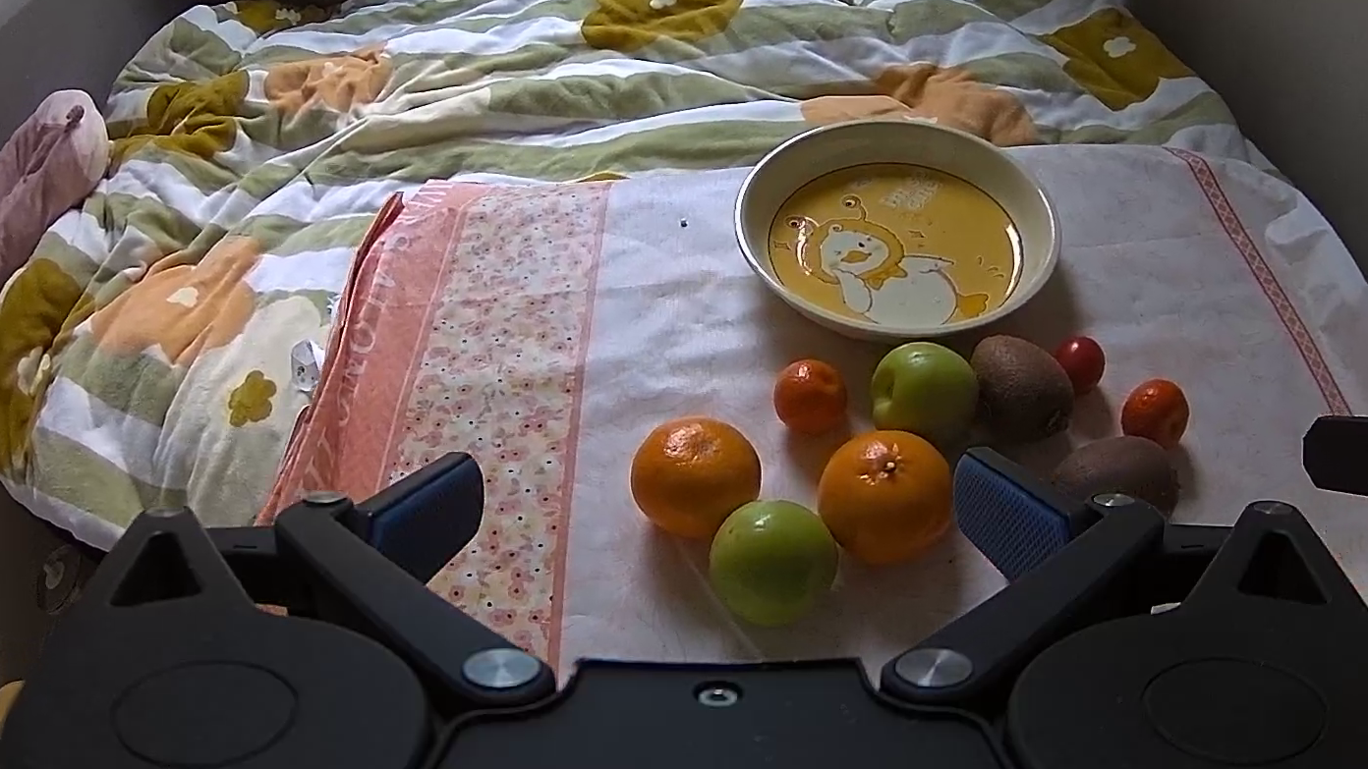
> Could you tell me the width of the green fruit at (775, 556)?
The span of the green fruit at (775, 556) from edge to edge is 5.3 centimetres.
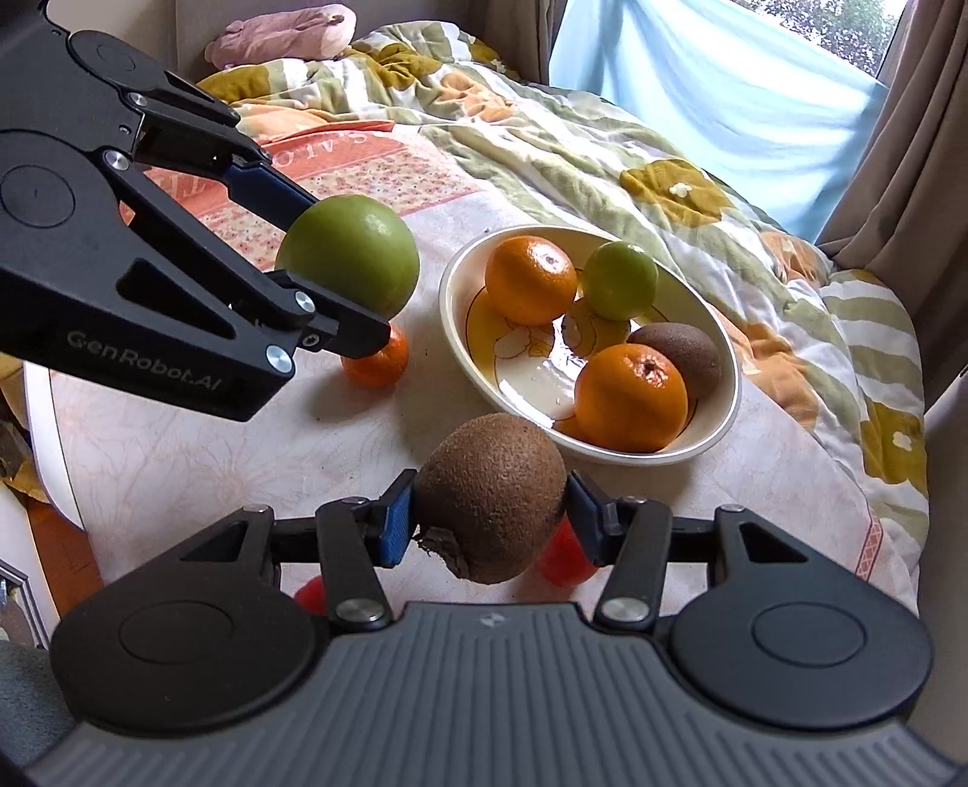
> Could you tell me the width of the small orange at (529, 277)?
The span of the small orange at (529, 277) from edge to edge is 5.8 centimetres.
